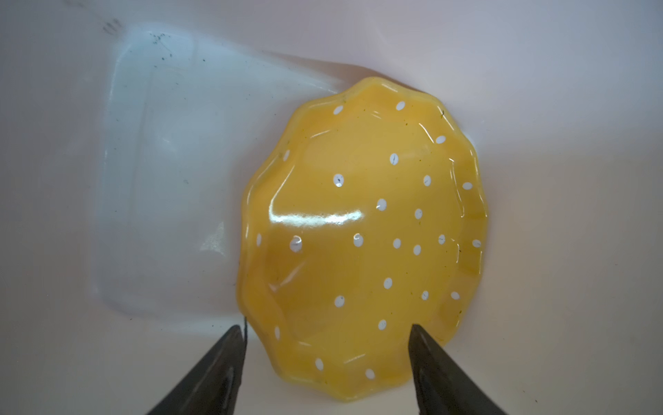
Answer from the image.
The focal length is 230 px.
Project the fingertip-to-yellow dotted scalloped plate near (358, 233) vector onto the approach axis: how long is it? (in mm)
About 83 mm, forward only.
So if I just push forward from here, do I pass within 10 mm of the yellow dotted scalloped plate near (358, 233)? Yes or no?
No.
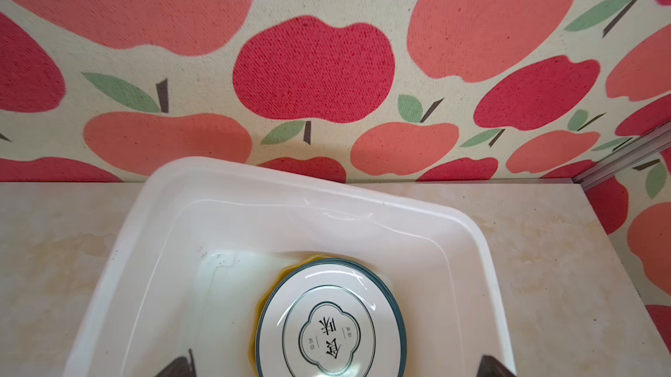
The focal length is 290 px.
Project the fingertip-to-white plate near (330, 344) vector onto the approach axis: how long is it? (in mm)
About 180 mm, forward only.
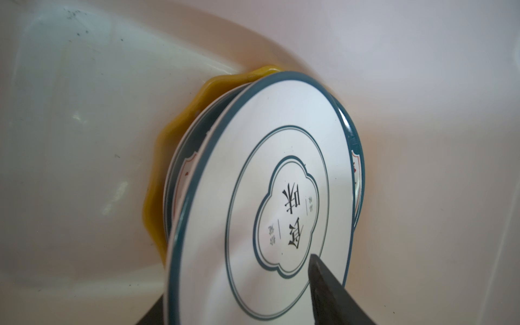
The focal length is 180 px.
Project the fingertip-to-green-rimmed plate near (270, 197) vector onto the approach axis: how long is it? (in mm)
About 23 mm, forward only.
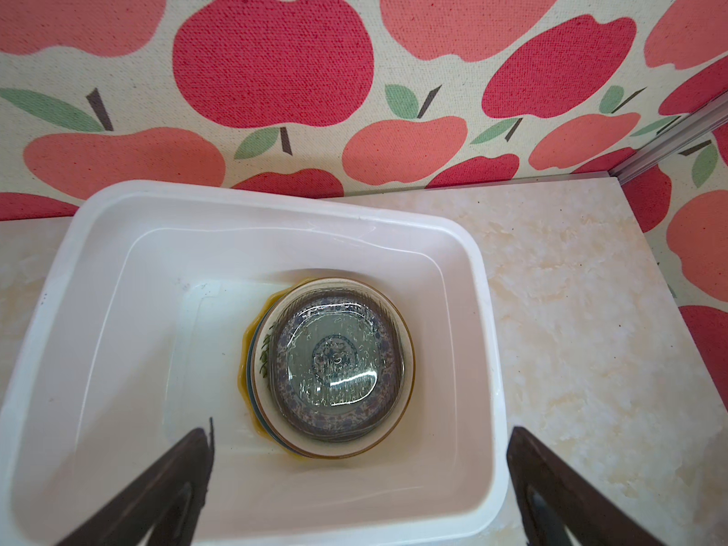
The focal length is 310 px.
Project the fingertip-to-plastic bin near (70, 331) vector onto the approach axis: how long is it? (in mm)
About 112 mm, forward only.
